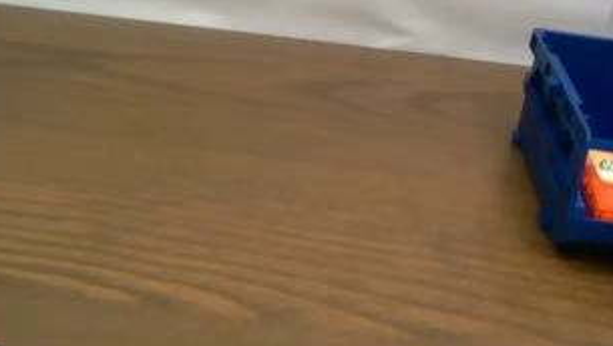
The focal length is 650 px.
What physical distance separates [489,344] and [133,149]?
25.5 centimetres

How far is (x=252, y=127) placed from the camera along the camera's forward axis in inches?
18.53

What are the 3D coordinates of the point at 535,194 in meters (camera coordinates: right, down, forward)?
(0.152, 0.014, 0.431)

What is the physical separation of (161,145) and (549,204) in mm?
251

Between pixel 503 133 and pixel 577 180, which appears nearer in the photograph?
pixel 577 180

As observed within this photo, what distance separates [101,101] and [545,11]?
38.3cm

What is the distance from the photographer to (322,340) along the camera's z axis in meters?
0.315

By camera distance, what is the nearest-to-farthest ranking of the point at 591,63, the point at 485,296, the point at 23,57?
1. the point at 485,296
2. the point at 591,63
3. the point at 23,57

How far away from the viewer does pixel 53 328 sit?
30.7 centimetres

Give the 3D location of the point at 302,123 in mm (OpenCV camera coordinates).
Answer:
(-3, -37, 482)

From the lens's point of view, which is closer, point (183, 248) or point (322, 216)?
point (183, 248)

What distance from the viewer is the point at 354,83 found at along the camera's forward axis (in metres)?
0.543

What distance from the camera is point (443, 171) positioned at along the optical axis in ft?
1.455

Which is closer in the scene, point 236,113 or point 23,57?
point 236,113

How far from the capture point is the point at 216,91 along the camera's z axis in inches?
20.04

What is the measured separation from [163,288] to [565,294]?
0.214 meters

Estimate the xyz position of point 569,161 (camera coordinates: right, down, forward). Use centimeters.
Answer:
(15.0, -0.7, 36.8)

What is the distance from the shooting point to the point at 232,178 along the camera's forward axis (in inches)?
16.47

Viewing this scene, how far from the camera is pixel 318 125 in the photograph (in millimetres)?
482

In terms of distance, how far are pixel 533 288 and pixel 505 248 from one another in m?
0.033

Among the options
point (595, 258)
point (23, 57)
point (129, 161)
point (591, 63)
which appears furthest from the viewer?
point (23, 57)

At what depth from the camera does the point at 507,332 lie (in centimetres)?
32.8

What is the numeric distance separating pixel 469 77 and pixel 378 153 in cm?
16.3
